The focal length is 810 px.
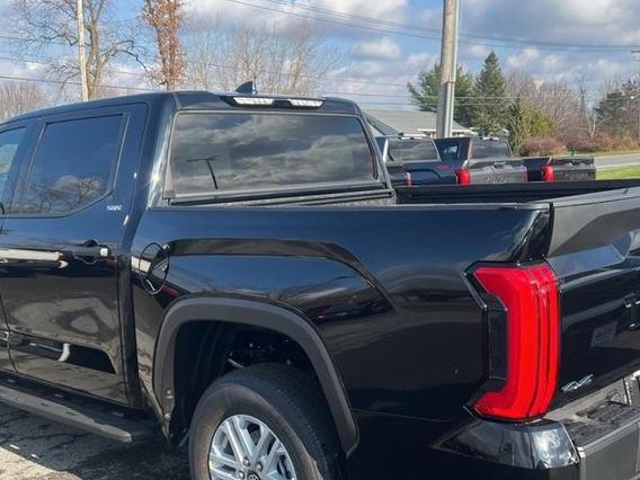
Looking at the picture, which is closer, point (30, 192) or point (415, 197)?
point (30, 192)

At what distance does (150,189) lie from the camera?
146 inches

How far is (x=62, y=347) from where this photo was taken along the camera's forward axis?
4060 mm

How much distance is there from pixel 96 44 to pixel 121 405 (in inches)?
1653

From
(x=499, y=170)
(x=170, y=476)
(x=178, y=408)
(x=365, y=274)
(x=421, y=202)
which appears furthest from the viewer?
(x=499, y=170)

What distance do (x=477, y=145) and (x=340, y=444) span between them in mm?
15049

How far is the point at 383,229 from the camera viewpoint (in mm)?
2687

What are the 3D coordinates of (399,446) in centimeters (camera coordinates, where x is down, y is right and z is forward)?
(69, 27, 268)

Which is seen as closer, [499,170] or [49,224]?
[49,224]

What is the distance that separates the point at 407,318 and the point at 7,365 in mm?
2905

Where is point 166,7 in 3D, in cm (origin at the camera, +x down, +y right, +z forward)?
(-1103, -731, 3896)

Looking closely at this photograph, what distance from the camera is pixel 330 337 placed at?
9.18 feet

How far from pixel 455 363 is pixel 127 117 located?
7.14 feet

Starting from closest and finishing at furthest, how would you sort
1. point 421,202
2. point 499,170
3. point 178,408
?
point 178,408
point 421,202
point 499,170

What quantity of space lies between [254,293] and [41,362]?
1.79m

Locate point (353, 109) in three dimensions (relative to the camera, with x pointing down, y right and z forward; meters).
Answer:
(-0.78, 0.20, 4.93)

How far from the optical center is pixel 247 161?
13.7ft

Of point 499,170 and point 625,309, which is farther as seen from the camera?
point 499,170

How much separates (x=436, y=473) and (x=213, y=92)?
90.0 inches

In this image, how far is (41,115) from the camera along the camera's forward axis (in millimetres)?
4491

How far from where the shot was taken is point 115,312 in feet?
12.1

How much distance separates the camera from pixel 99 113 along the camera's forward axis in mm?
4093

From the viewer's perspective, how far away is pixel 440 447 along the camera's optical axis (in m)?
2.58
